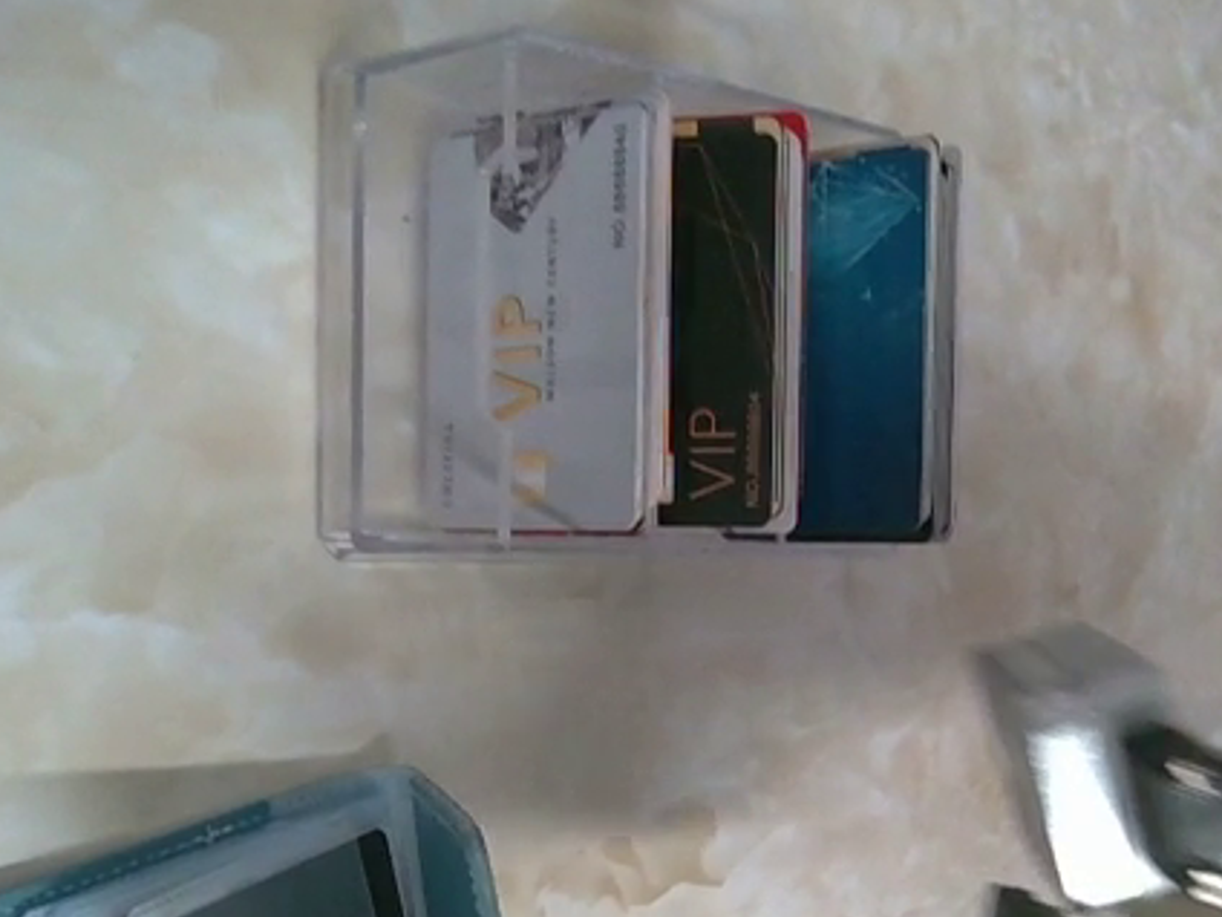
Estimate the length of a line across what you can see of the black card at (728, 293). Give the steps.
Real size ≈ 8.6 cm
Opposite edges: (720, 526), (734, 120)
Size in the image = sqrt((734 - 720)^2 + (526 - 120)^2) = 406 px
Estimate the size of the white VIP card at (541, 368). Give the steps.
Real size ≈ 8.7 cm
Opposite edges: (539, 530), (545, 114)
Size in the image = sqrt((545 - 539)^2 + (530 - 114)^2) = 416 px
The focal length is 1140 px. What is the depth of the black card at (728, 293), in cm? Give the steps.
Distance = focal length * real size / size in the image = 1140 * 8.6 / 406 = 24.1 cm
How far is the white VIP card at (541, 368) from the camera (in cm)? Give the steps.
Distance = focal length * real size / size in the image = 1140 * 8.7 / 416 = 23.8 cm
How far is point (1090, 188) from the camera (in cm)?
45.2
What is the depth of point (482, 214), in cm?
25.0
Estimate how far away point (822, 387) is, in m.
0.257
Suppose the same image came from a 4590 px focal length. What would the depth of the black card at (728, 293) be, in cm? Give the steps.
Distance = focal length * real size / size in the image = 4590 * 8.6 / 406 = 97.2 cm
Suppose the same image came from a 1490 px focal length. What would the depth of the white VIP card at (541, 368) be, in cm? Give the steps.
Distance = focal length * real size / size in the image = 1490 * 8.7 / 416 = 31.2 cm
